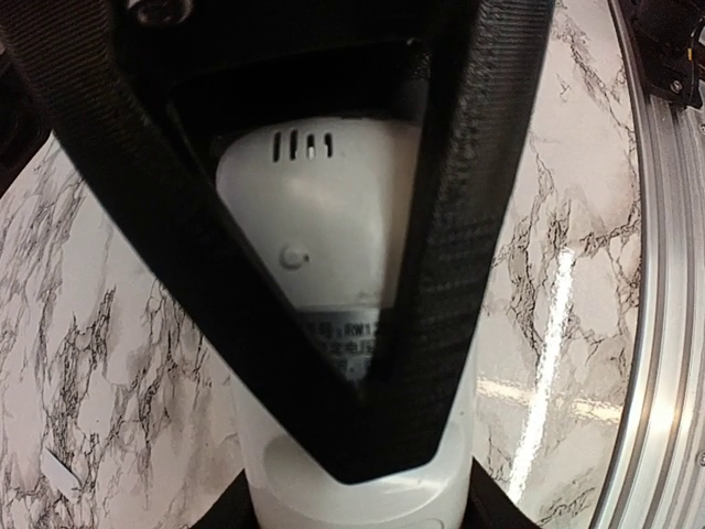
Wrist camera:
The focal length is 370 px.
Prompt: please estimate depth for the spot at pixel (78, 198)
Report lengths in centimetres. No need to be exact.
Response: 30

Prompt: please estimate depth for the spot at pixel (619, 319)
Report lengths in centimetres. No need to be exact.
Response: 20

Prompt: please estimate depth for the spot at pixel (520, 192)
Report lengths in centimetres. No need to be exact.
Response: 23

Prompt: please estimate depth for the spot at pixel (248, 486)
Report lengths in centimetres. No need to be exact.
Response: 6

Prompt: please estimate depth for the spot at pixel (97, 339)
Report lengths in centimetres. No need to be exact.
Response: 25

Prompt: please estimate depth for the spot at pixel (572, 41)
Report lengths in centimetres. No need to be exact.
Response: 27

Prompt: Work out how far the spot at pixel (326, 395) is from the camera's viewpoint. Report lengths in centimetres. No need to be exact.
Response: 4

